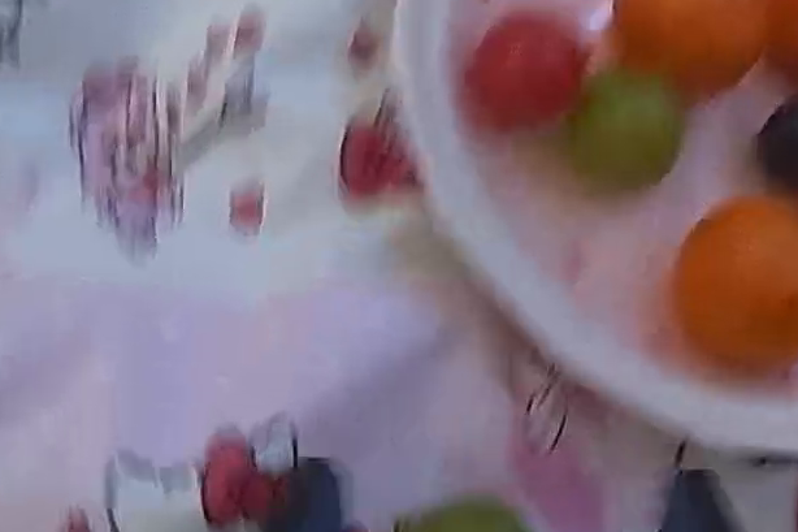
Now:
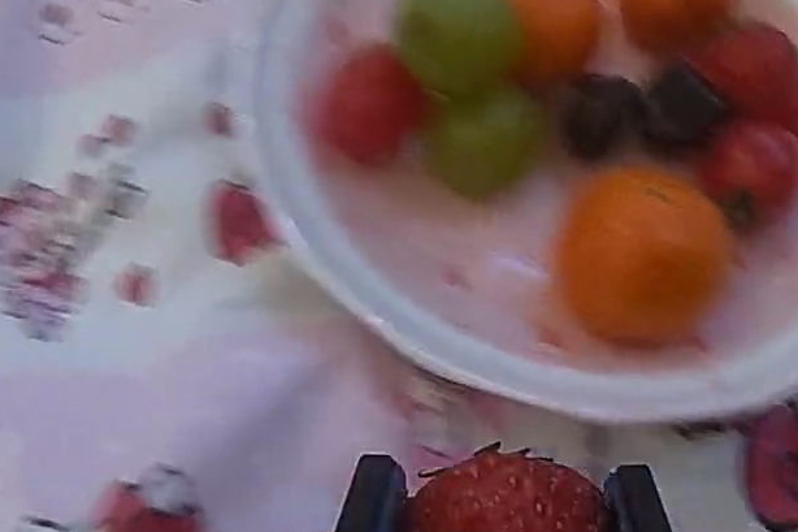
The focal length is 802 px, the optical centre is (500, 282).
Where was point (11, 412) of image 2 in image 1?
[98, 329]
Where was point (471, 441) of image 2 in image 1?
[572, 434]
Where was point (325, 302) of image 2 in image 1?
[453, 268]
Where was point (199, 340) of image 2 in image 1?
[315, 283]
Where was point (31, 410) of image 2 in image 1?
[123, 330]
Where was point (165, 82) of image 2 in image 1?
out of view
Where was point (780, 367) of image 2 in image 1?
out of view
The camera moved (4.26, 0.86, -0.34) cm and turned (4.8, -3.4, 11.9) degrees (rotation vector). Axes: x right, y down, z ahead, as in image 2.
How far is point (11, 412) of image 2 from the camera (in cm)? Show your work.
In image 1: (98, 329)
Lens distortion: too large to triangulate
Depth by eye: about 15.6 cm
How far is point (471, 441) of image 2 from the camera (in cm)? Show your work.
In image 1: (572, 434)
Lens distortion: small
With the camera's turn undone = (572, 434) rotated by (-4.8, 3.4, -11.9) degrees = (660, 482)
Shift in x = 660 - 471 = 189 px
Pixels from centre = 660 - 500 = 160 px
Depth = (focal length * move right - pixels from centre * move ahead) / shift = (802 * 4.26 - 160 * (-0.34)) / 189 = (3416.52 - (-54.4)) / 189 = 3470.92 / 189 = 18.4 cm
